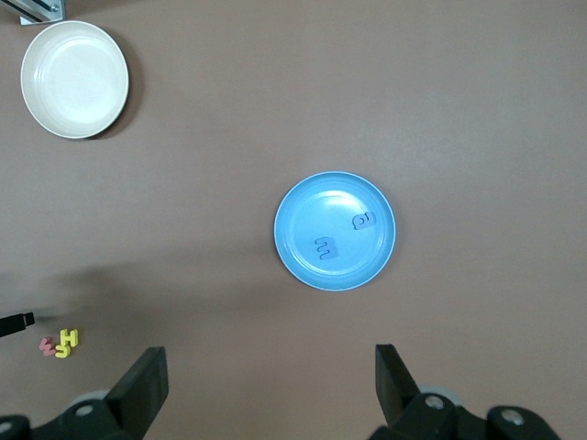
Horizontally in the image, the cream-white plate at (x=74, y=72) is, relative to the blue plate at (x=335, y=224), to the left.
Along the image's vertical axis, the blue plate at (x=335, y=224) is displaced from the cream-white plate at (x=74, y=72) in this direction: down.
